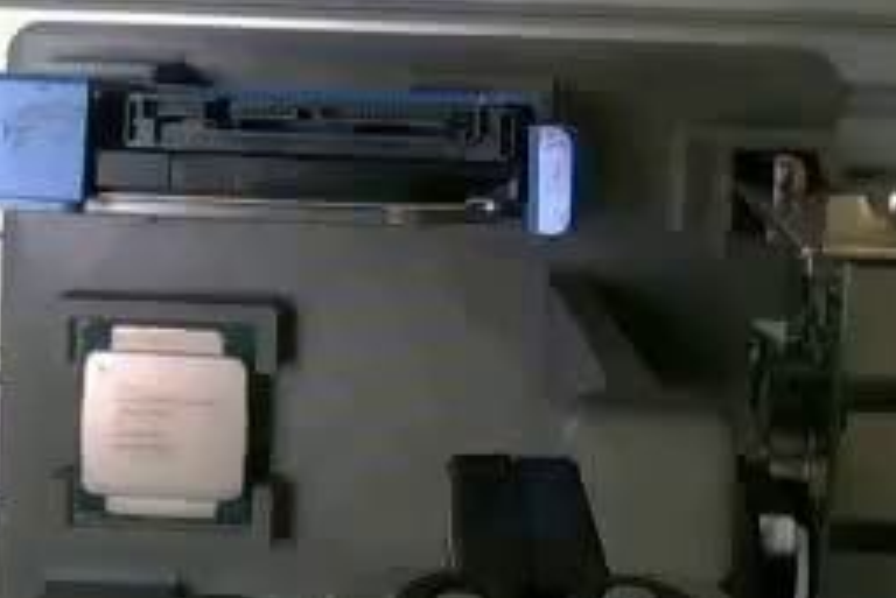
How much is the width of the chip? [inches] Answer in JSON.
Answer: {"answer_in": 1.7}
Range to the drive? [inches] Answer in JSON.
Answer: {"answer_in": 8.4}
